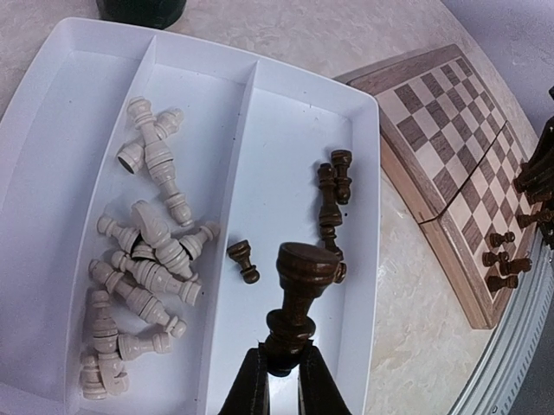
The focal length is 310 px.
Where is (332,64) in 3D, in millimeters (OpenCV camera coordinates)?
(56, -145, 284)

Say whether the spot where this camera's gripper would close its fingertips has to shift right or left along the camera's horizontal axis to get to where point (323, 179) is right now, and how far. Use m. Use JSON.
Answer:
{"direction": "right", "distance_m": 0.033}

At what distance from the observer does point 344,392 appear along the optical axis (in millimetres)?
190

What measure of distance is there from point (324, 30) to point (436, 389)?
392 mm

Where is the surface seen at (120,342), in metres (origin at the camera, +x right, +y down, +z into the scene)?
(-0.090, 0.077, 0.148)

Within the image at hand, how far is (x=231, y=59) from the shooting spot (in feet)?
0.691

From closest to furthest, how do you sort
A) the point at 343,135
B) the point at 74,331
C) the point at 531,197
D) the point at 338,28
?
the point at 74,331
the point at 343,135
the point at 338,28
the point at 531,197

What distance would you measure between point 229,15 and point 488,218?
0.343 meters

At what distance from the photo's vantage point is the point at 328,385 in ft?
0.226

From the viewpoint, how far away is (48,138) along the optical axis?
171mm

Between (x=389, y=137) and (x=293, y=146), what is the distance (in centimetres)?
8.7

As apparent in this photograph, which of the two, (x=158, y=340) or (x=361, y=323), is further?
(x=361, y=323)

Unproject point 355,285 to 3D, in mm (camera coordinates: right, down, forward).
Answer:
(56, 57, 213)

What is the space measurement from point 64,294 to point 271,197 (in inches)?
6.20

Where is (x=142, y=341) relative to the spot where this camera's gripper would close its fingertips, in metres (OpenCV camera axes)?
(-0.081, 0.028, 0.062)

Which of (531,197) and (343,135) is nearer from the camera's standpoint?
(343,135)

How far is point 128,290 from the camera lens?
0.527 feet

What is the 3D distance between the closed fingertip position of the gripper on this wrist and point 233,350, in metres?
0.104

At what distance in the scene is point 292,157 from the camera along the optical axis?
234 millimetres

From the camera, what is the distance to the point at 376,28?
0.336m

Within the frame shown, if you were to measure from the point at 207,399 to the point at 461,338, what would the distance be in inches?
10.15

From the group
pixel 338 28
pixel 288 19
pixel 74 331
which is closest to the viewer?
pixel 74 331

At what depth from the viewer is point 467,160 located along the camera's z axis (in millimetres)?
288

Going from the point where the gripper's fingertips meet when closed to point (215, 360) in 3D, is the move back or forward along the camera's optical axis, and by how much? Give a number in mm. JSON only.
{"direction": "forward", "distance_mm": 84}

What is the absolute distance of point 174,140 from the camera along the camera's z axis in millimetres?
205

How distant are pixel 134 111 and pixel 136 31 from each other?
7.0cm

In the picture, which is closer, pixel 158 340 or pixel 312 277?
pixel 312 277
